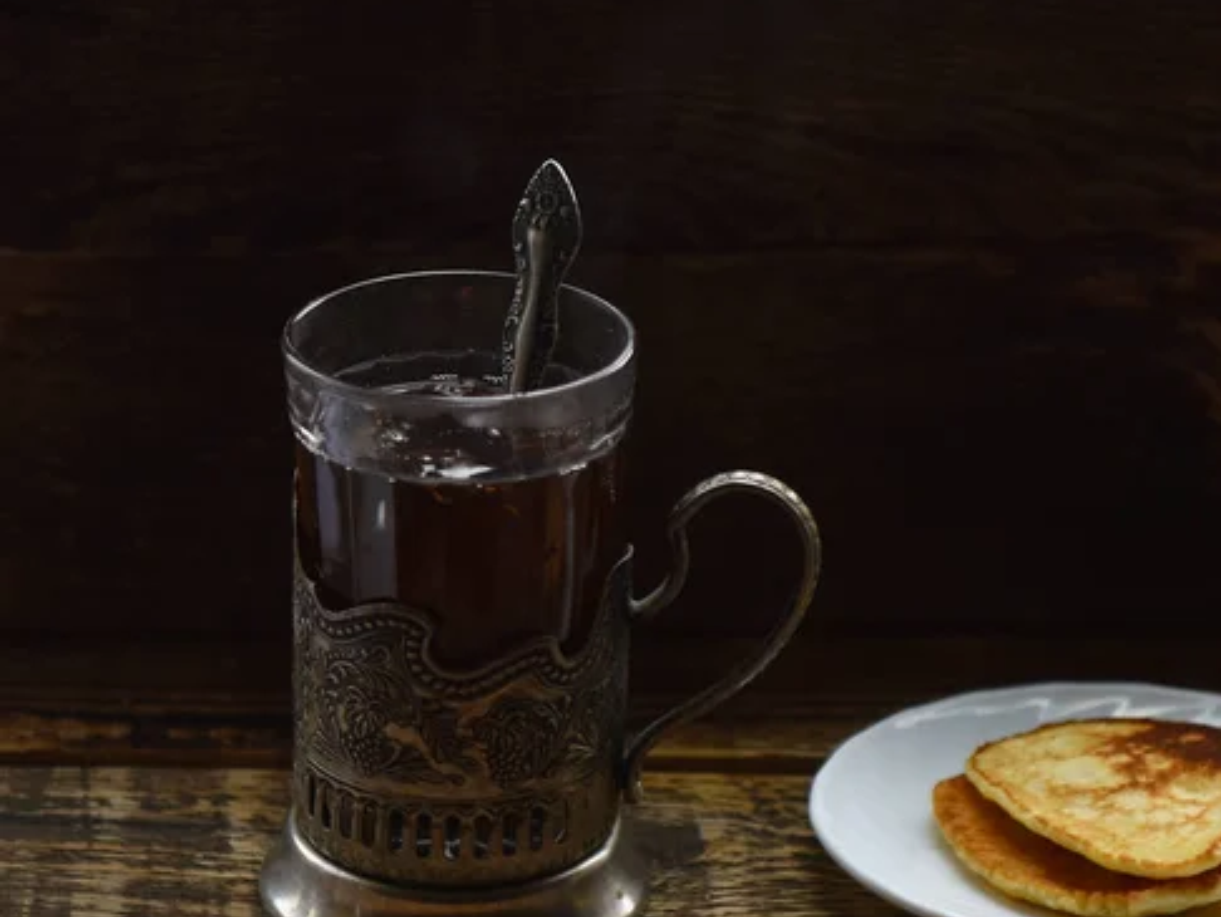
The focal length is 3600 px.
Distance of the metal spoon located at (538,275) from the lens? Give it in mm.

744 mm.

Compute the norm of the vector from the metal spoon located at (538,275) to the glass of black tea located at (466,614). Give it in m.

0.072 m.

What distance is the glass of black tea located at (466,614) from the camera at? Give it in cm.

73.3 cm.

